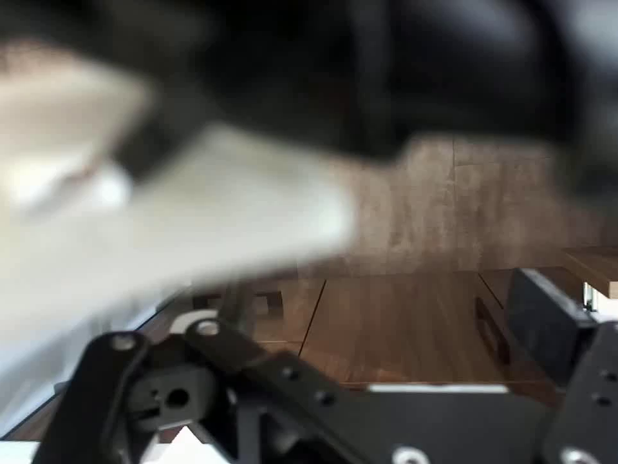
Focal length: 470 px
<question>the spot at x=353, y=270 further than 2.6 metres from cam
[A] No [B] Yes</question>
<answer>[A]</answer>
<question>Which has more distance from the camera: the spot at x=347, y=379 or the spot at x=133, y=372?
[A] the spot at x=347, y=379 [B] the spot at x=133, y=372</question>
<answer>[A]</answer>
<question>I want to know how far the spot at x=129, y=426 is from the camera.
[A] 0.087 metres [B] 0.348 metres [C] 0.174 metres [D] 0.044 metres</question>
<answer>[A]</answer>
